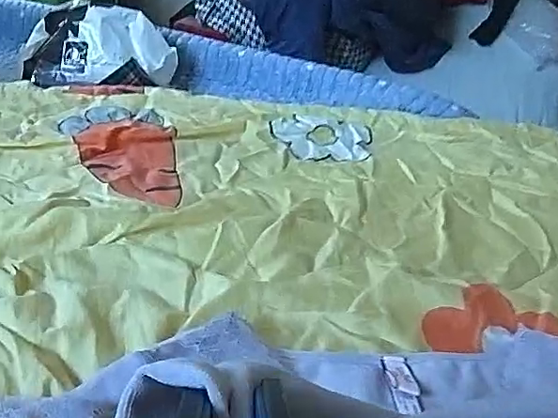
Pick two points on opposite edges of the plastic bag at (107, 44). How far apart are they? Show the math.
Physical size ≈ 17.1 cm
Endpoints: (25, 44), (169, 44)
Size in the image = 169 - 25 = 144 px
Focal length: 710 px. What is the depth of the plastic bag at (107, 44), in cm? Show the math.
Distance from the camera = focal length * physical size / size in the image = 710 * 17.1 / 144 = 84.3 cm
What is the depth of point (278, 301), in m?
0.409
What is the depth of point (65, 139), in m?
0.575
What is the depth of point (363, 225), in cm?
51.2
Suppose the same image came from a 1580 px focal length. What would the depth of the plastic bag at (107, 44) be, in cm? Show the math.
Distance from the camera = focal length * physical size / size in the image = 1580 * 17.1 / 144 = 187.6 cm
